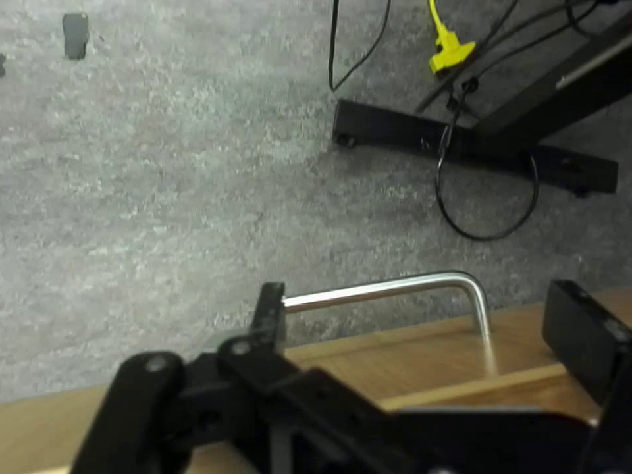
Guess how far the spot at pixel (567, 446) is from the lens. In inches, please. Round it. The depth is 3 in.
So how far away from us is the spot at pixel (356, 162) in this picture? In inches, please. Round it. That's 39 in.
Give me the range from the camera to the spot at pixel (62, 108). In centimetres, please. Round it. Roughly 95 cm from the viewpoint.
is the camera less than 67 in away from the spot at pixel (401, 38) Yes
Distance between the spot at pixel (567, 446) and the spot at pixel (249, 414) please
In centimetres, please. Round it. Estimated: 7 cm.
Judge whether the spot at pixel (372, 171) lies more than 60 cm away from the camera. Yes
